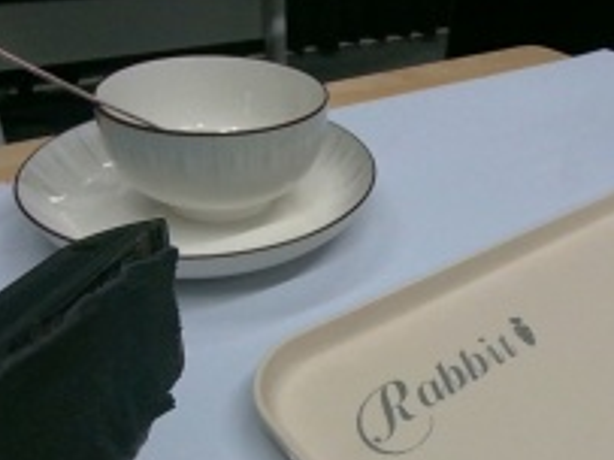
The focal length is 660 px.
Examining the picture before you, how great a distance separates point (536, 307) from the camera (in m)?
0.307

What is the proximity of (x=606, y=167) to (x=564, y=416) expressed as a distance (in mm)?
254

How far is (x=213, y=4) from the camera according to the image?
1.855 metres

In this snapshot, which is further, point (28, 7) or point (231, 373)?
point (28, 7)

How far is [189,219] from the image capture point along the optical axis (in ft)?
1.171

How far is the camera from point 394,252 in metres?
0.352

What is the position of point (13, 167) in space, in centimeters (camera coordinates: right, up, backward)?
(-18.9, 4.1, -47.8)

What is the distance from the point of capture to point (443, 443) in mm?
240

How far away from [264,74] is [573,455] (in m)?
0.267

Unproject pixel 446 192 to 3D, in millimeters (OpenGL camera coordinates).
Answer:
(89, 24, -411)

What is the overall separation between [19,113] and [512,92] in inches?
69.84

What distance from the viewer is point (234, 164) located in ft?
1.040

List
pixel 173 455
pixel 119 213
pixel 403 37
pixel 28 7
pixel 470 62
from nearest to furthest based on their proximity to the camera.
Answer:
pixel 173 455
pixel 119 213
pixel 470 62
pixel 28 7
pixel 403 37

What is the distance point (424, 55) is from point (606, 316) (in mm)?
2459

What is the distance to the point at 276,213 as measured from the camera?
0.367 metres

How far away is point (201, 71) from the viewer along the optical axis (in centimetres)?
39.4

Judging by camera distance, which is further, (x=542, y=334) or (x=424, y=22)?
(x=424, y=22)
